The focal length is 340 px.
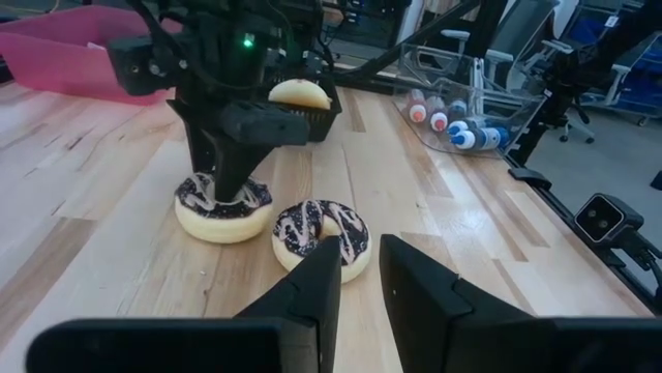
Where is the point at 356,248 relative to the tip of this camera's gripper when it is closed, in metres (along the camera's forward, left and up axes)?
(0.156, -0.008, -0.027)

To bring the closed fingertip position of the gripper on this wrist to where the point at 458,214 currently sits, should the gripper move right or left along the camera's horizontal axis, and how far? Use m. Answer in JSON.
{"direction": "right", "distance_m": 0.135}

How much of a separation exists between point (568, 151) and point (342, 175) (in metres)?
3.60

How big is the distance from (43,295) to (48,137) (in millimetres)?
222

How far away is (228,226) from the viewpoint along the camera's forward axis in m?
0.28

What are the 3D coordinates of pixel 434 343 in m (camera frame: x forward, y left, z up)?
(0.064, -0.020, -0.030)

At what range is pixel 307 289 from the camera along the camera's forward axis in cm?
6.8

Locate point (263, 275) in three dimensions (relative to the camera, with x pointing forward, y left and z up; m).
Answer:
(0.261, 0.055, -0.067)

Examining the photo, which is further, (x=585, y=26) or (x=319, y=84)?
(x=585, y=26)

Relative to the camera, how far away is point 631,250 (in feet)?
1.14

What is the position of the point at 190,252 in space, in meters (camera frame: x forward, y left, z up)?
(0.266, 0.113, -0.050)

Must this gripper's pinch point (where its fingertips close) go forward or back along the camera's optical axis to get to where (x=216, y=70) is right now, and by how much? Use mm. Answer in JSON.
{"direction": "forward", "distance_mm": 122}

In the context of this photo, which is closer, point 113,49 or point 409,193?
point 113,49

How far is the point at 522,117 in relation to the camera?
0.54 metres

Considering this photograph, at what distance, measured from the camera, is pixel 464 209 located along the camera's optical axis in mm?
399

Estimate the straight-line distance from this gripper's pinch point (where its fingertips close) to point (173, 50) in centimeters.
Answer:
19.1

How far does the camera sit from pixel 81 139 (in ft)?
1.20

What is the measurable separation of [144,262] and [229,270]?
6.2cm

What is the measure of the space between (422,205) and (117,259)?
0.30m

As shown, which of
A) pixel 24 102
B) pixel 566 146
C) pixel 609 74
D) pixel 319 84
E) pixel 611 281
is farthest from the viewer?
pixel 566 146

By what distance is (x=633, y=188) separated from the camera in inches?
108.85

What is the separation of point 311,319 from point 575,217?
460 mm

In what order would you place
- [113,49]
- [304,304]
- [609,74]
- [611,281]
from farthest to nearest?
1. [609,74]
2. [611,281]
3. [113,49]
4. [304,304]

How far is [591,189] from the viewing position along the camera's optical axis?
8.550ft

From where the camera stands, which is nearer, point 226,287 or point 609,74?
point 226,287

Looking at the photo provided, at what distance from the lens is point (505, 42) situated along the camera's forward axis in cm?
237.7

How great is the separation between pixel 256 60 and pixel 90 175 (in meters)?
0.21
